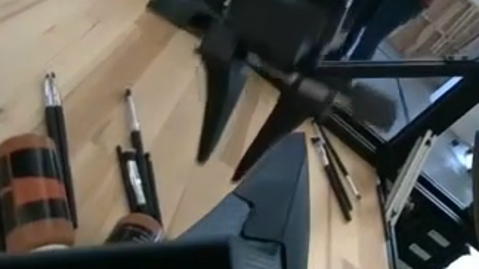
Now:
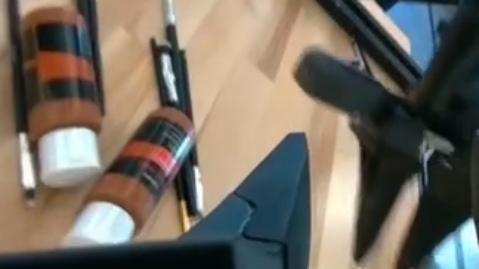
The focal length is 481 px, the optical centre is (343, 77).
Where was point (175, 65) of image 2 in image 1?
[141, 169]
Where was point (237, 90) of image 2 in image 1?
[202, 185]
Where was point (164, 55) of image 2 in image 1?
[130, 161]
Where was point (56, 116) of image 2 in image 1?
[32, 237]
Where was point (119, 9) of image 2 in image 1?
[85, 124]
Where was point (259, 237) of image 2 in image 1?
on the gripper
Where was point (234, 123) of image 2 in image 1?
hidden
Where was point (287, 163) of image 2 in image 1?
on the gripper
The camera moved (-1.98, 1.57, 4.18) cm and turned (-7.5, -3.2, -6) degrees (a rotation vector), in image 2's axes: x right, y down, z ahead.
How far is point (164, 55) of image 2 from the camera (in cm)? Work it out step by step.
Match in image 1: (130, 161)
Lens distortion: small
Without the rotation = (130, 161) rotated by (7.5, 3.2, 6) degrees = (159, 76)
Shift in y = 76 − 55 = 21 px
Pixels from centre = 76 − 77 = -1 px
Depth = (focal length × move down − pixels from centre × move ahead) / shift = (481 × 1.57 − (-1) × 4.18) / 21 = (755.17 − (-4.18)) / 21 = 759.35 / 21 = 36.2 cm
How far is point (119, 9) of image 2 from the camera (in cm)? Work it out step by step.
Match in image 1: (85, 124)
Lens distortion: small
Without the rotation = (85, 124) rotated by (7.5, 3.2, 6) degrees = (119, 35)
Shift in y = 35 − 9 = 26 px
Pixels from centre = 35 − 77 = -42 px
Depth = (focal length × move down − pixels from centre × move ahead) / shift = (481 × 1.57 − (-42) × 4.18) / 26 = (755.17 − (-175.56)) / 26 = 930.73 / 26 = 35.8 cm
